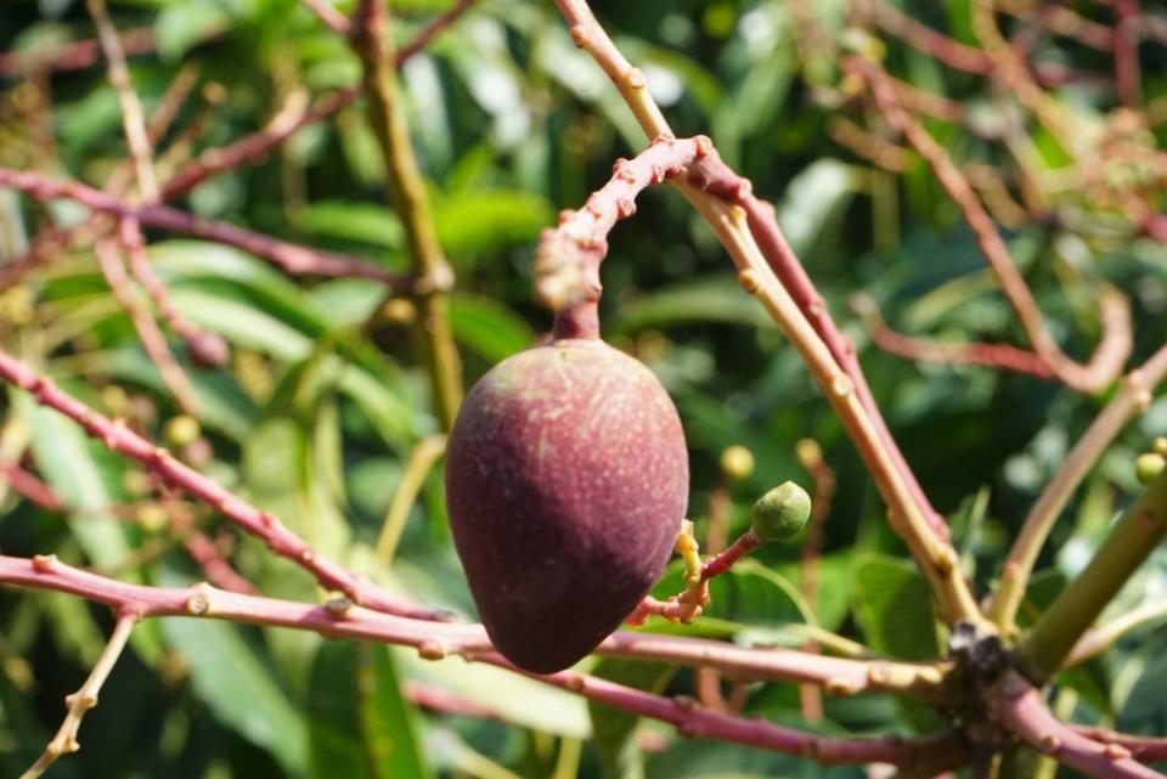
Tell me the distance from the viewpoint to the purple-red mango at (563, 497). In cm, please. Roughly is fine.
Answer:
33 centimetres
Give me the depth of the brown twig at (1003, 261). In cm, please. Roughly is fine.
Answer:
58 centimetres
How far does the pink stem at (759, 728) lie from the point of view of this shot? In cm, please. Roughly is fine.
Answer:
40 centimetres
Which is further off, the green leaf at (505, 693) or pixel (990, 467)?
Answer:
pixel (990, 467)
